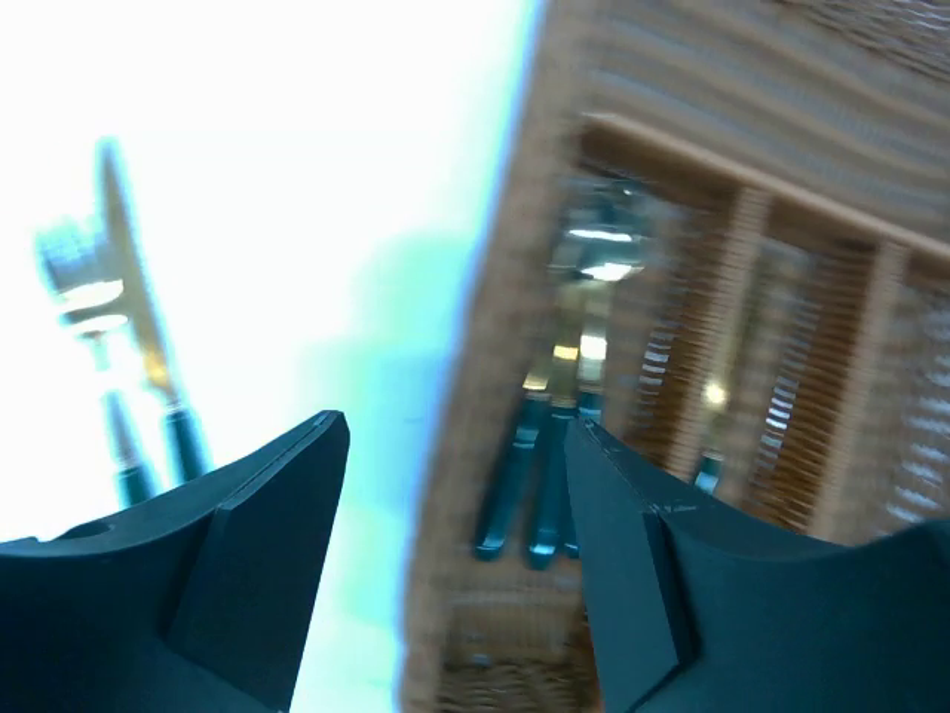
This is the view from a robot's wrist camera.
Checking the teal handle at [506, 490] against the fork at [77, 260], the one nearer my gripper is the teal handle.
